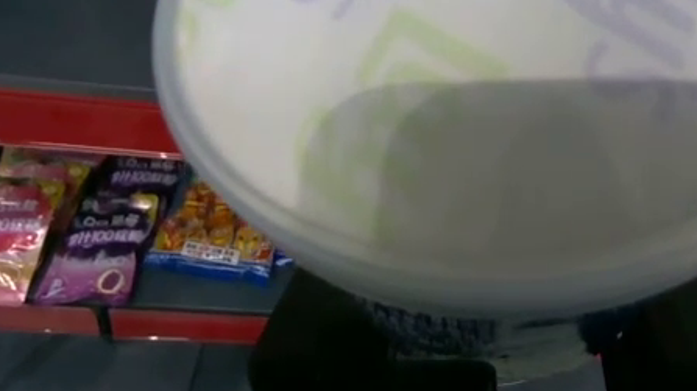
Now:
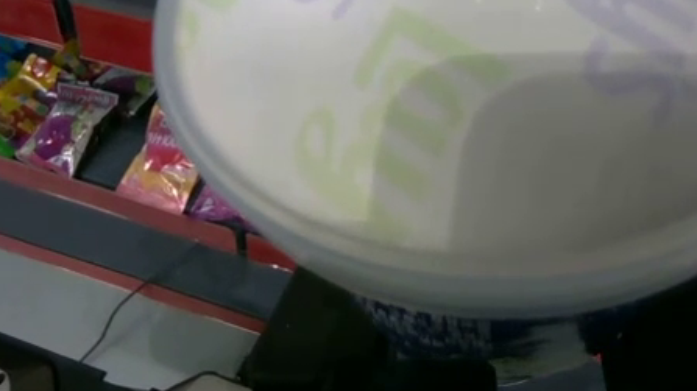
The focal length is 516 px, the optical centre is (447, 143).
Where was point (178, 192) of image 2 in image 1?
[15, 280]
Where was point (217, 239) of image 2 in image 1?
[75, 323]
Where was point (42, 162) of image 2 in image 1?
out of view
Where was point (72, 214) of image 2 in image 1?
out of view
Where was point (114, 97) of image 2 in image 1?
out of view
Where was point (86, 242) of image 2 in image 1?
out of view
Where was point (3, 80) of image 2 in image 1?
out of view
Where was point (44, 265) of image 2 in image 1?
out of view
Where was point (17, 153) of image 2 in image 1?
out of view
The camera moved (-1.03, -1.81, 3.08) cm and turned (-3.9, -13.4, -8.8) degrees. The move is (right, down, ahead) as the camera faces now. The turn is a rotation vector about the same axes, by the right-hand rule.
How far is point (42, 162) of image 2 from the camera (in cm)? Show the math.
Match in image 1: out of view, so can't triangulate
Depth ≈ 74.1 cm
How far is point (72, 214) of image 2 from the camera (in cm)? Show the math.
Match in image 1: out of view, so can't triangulate
Depth ≈ 110.0 cm
